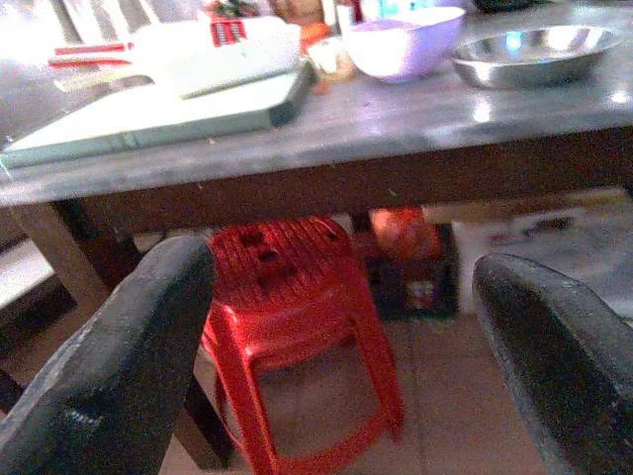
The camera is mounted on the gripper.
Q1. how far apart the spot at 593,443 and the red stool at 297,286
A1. The segment joining the spot at 593,443 and the red stool at 297,286 has a length of 57.4 cm.

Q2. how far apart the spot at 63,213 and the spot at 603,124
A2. The segment joining the spot at 63,213 and the spot at 603,124 has a length of 53.9 cm.

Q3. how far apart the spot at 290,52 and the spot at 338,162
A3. The segment joining the spot at 290,52 and the spot at 338,162 has a length of 25.9 cm.

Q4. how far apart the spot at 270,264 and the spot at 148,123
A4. The segment joining the spot at 270,264 and the spot at 148,123 has a length of 30.5 cm.

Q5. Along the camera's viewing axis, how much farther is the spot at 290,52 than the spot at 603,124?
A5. Behind the spot at 603,124, at a greater camera distance, sits the spot at 290,52, by 22.7 cm.

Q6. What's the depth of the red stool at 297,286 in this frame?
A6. Looking through the camera, the red stool at 297,286 is about 63.0 cm away.

